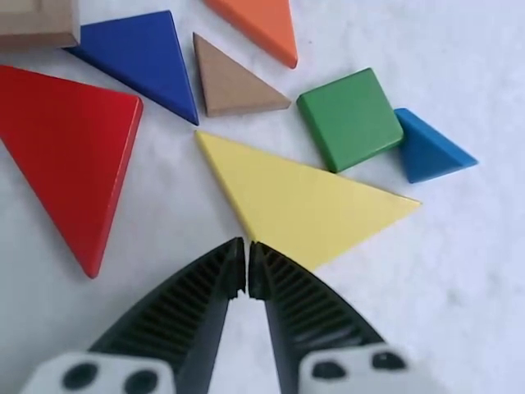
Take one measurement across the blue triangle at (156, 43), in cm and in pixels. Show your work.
Actual size ~ 3.2 cm
Edges: (132, 87), (171, 18)
Size in the image = sqrt((171 - 132)**2 + (87 - 18)**2) = 79 px
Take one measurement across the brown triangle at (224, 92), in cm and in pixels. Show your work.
Actual size ~ 2.5 cm
Edges: (208, 116), (243, 67)
Size in the image = sqrt((243 - 208)**2 + (116 - 67)**2) = 60 px
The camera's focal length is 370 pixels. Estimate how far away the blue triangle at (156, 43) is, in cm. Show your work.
Depth = focal length * actual size / size in the image = 370 * 3.2 / 79 = 15.0 cm
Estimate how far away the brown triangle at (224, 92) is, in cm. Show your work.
Depth = focal length * actual size / size in the image = 370 * 2.5 / 60 = 15.4 cm
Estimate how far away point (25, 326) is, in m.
0.130
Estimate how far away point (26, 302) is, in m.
0.131
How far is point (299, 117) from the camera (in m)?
0.158
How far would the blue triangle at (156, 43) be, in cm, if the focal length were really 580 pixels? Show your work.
Depth = focal length * actual size / size in the image = 580 * 3.2 / 79 = 23.5 cm
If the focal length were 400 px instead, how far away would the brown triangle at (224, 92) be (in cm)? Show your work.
Depth = focal length * actual size / size in the image = 400 * 2.5 / 60 = 16.7 cm
